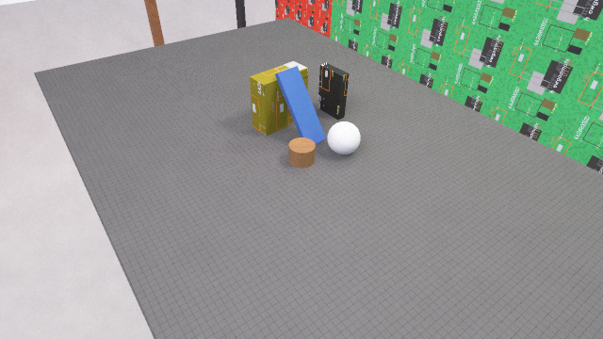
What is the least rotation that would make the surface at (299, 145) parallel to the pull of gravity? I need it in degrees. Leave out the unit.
90
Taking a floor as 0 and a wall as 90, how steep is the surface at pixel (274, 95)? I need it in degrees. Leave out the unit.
90
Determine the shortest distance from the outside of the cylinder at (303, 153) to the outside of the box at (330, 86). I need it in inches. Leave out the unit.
4.9
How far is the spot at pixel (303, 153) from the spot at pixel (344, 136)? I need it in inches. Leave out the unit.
2.9
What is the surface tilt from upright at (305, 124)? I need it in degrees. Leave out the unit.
36
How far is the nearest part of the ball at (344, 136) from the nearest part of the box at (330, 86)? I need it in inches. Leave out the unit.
2.9
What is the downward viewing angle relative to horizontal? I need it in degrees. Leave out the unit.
39
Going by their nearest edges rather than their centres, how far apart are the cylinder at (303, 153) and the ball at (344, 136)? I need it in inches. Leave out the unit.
1.0
